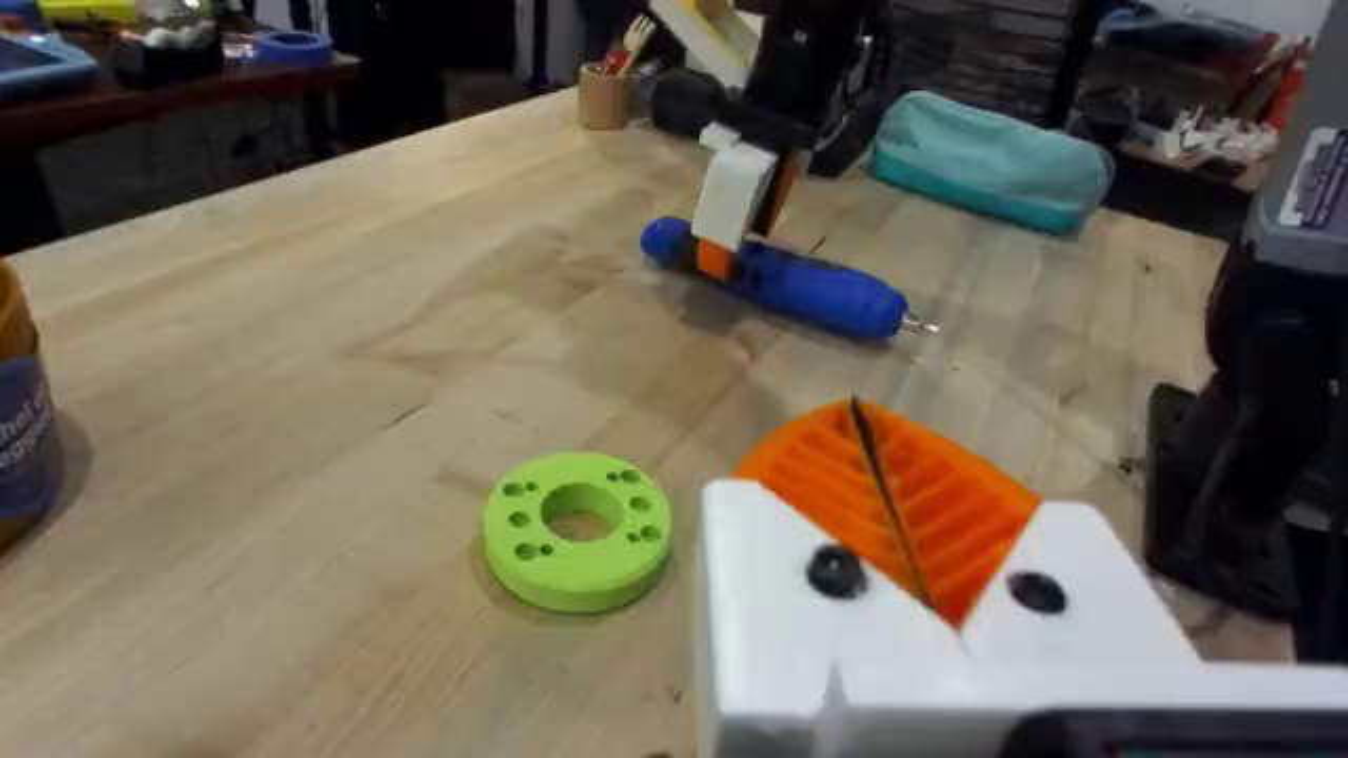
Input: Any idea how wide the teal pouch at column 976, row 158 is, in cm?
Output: around 10.3 centimetres
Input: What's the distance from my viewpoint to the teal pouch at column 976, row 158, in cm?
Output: around 79.3 centimetres
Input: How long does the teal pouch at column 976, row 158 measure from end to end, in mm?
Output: around 233 millimetres
